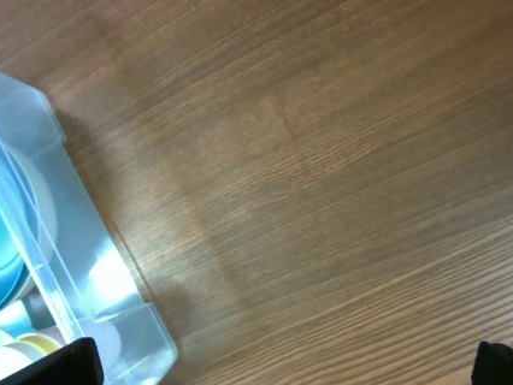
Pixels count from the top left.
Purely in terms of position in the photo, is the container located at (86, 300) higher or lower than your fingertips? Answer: higher
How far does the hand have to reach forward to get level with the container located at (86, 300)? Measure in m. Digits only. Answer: 0.197
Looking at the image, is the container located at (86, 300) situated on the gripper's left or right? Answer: left
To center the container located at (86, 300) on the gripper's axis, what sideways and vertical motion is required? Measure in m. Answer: left 0.181, then down 0.131
